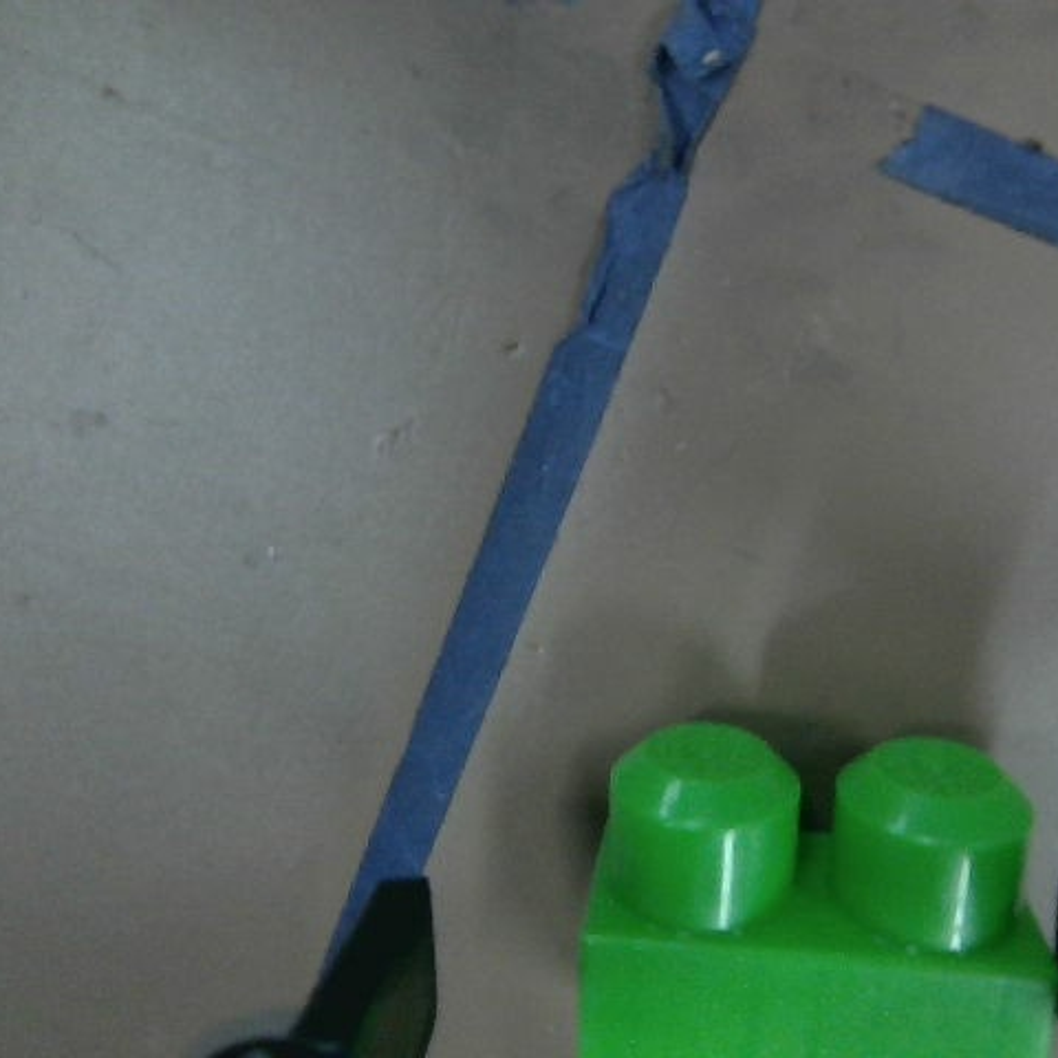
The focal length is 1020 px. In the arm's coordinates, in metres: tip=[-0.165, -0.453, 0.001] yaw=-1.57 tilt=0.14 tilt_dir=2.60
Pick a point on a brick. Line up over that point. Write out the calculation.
Brick: pixel (818, 907)
Going straight down, the gripper lands at: (741, 905)
Gap right in the picture ≈ 0.011 m
Gap up in the picture ≈ 0.011 m
Picture right, in the arm's axes = (cos(yaw), sin(yaw)) = (cos(-1.57), sin(-1.57)) = (0.001, -1.000)
Picture up, in the arm's axes = (-sin(yaw), cos(yaw)) = (1.000, 0.001)
Move = gap right * picture right + gap up * picture up = 0.011 * (0.001, -1.000) + 0.011 * (1.000, 0.001) = (0.011, -0.011) m
Goal = tip + move = (-0.165, -0.453) + (0.011, -0.011) = (-0.154, -0.464) m
Length of the move = sqrt(0.011^2 + (-0.011)^2) = 0.016 m
Lined up before moving (within 0.02 m)? 0.016 < 0.02, so yes
